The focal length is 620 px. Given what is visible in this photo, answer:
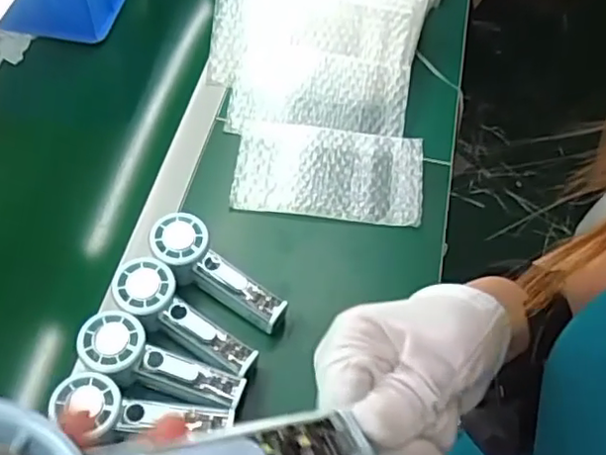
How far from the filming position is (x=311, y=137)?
0.751 meters

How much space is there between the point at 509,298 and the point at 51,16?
0.728m

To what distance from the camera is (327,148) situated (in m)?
0.744

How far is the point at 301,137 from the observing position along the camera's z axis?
0.751 meters

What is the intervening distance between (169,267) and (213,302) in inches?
2.51

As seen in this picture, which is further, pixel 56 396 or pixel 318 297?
pixel 318 297

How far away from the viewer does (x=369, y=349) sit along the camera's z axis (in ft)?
0.796

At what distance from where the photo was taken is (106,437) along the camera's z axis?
52.3 centimetres

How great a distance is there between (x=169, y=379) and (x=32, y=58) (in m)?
0.545

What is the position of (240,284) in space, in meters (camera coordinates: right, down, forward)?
(-0.061, 0.056, 0.609)

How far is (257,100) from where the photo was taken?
777 millimetres

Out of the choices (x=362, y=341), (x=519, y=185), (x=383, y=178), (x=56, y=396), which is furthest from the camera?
(x=519, y=185)

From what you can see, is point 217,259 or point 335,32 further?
point 335,32

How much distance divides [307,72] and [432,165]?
0.194 metres

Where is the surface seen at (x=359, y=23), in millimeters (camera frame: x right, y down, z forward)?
(72, -257, 785)

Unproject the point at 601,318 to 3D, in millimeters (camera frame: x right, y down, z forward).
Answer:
(133, 41, 277)

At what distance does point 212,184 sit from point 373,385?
50.6cm

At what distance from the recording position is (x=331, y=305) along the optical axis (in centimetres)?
66.2

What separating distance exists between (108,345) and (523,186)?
1399 mm

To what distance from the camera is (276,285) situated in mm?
667

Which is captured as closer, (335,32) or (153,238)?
(153,238)

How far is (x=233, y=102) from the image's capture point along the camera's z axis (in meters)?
0.786

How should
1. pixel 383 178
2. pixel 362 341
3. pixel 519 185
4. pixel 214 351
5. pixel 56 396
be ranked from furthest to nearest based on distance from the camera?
pixel 519 185 → pixel 383 178 → pixel 214 351 → pixel 56 396 → pixel 362 341
